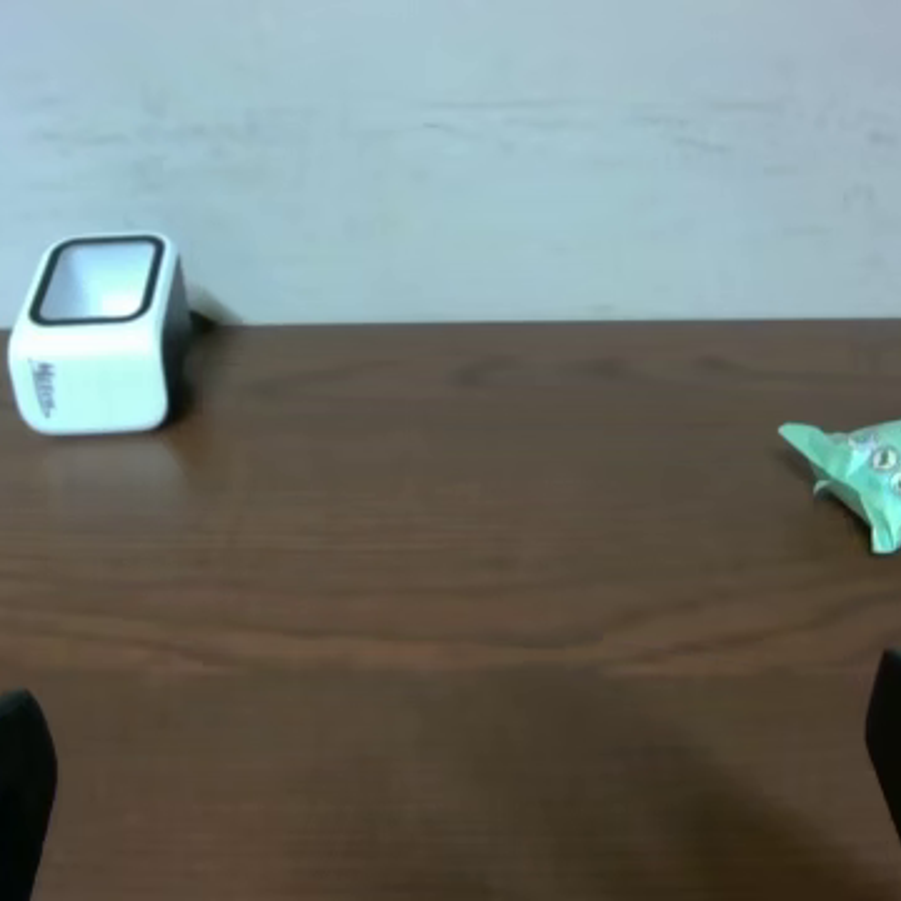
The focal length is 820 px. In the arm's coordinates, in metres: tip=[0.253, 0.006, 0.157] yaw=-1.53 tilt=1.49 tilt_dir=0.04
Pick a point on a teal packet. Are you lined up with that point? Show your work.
Teal packet: at (879, 464)
Spot straight below the gripper: below the picture
Gap right in the picture ≈ 0.207 m
Gap up in the picture ≈ 0.265 m
Picture right, in the arm's axes = (cos(yaw), sin(yaw)) = (cos(-1.53), sin(-1.53)) = (0.041, -0.999)
Picture up, in the arm's axes = (-sin(yaw), cos(yaw)) = (0.999, 0.041)
Move = gap right × picture right + gap up × picture up = 0.207 × (0.041, -0.999) + 0.265 × (0.999, 0.041) = (0.273, -0.196) m
Target = tip + move = (0.253, 0.006) + (0.273, -0.196) = (0.526, -0.190) m
Length of the move = √(0.273² + (-0.196)²) = 0.336 m
Lined up (within 0.02 m)? 0.336 ≥ 0.02, so no
